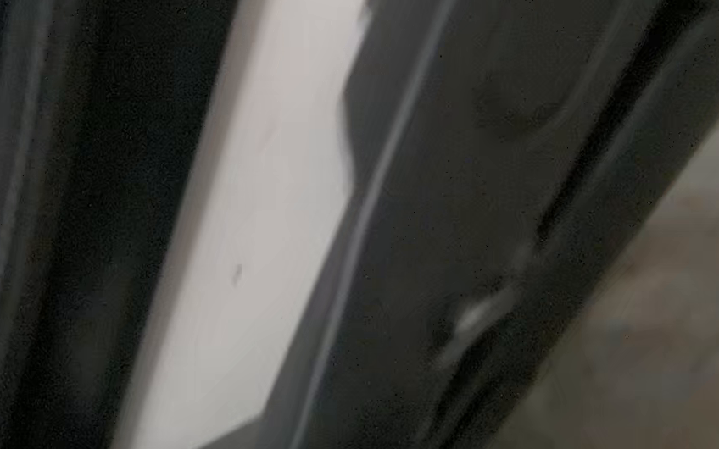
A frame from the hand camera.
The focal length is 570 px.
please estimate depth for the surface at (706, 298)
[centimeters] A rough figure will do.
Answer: 10 centimeters
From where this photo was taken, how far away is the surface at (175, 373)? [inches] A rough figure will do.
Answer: 3 inches
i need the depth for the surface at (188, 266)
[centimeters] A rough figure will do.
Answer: 7 centimeters
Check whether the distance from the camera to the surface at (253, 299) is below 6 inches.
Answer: yes
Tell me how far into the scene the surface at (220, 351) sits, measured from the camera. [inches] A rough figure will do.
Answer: 3 inches
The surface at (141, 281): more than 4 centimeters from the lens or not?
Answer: yes
